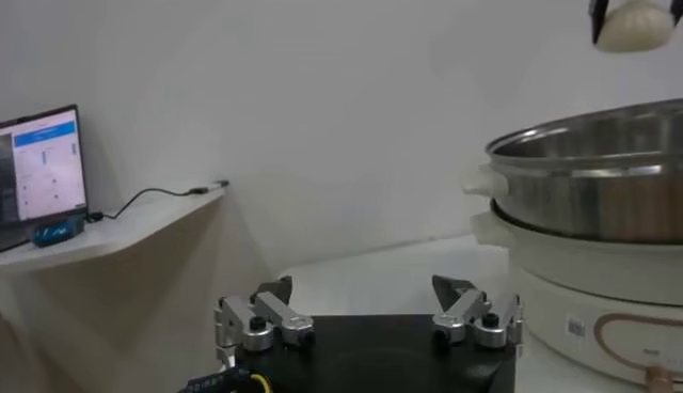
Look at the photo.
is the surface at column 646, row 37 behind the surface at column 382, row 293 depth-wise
No.

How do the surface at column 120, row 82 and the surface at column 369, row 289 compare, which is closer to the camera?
The surface at column 369, row 289.

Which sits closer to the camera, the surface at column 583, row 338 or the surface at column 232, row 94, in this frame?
The surface at column 583, row 338.

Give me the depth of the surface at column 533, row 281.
35.9 cm.

